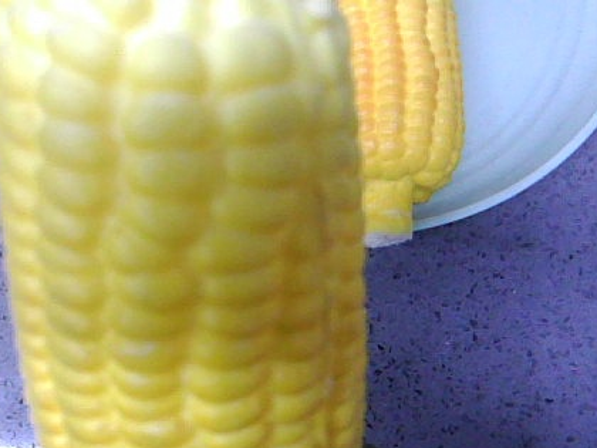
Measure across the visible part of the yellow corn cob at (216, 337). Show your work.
True span ~ 4.2 cm
Opposite edges: (20, 350), (365, 328)
Span in the image = sqrt((365 - 20)**2 + (350 - 328)**2) = 346 px
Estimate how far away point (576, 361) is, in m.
0.243
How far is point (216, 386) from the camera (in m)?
0.079
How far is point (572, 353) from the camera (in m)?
0.243
